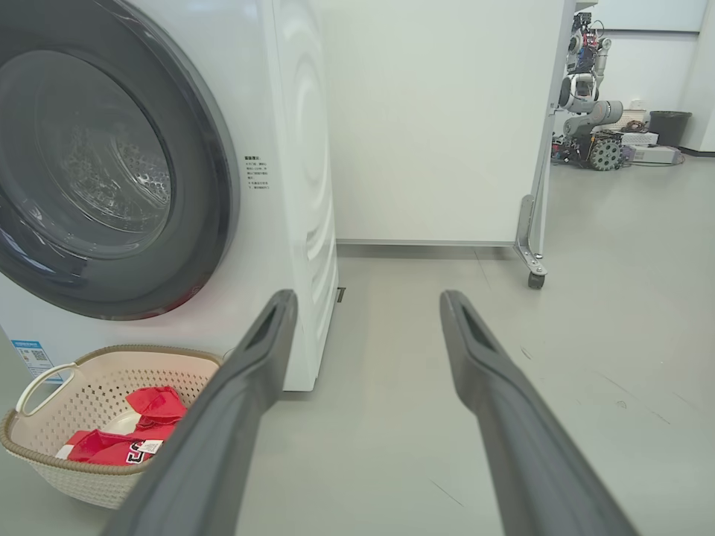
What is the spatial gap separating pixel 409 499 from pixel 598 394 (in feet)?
1.435

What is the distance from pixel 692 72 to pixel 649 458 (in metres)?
3.437

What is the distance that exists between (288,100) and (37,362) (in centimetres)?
71.7

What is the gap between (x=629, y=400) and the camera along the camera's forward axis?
671mm

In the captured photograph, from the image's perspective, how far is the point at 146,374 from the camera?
2.103ft

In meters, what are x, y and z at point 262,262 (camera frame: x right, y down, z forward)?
(-0.149, -0.009, 0.566)

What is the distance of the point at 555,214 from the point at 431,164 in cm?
80.7

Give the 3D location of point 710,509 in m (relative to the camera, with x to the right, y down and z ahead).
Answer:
(0.514, 0.349, 0.478)

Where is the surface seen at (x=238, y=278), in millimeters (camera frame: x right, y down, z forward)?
(-192, 17, 580)

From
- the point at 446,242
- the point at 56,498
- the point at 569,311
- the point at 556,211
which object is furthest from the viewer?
the point at 556,211

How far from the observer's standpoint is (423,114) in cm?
107.9

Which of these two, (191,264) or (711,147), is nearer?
(191,264)

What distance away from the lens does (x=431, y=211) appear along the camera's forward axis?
1193 millimetres

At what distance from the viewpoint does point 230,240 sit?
52.9 centimetres

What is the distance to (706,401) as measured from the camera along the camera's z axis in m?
0.653

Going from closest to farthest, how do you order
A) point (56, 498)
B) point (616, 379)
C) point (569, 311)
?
1. point (56, 498)
2. point (616, 379)
3. point (569, 311)

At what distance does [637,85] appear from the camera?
2862 millimetres

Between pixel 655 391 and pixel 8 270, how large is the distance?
46.69 inches

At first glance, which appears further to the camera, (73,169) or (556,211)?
(556,211)

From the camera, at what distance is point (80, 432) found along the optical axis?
22.85 inches

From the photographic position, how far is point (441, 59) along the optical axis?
101.8cm

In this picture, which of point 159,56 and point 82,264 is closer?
point 159,56

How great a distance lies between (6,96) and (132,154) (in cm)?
18.8
